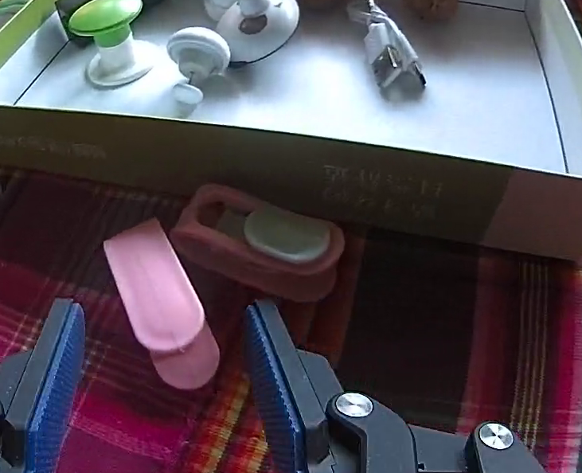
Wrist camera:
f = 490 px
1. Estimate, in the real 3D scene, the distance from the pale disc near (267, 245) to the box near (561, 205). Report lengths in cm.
The distance is about 8.2 centimetres.
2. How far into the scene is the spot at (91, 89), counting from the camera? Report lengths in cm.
19.6 centimetres from the camera.
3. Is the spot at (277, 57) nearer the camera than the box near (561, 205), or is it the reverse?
Closer: the box near (561, 205)
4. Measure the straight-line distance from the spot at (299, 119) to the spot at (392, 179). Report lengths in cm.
Roughly 6.2 centimetres.
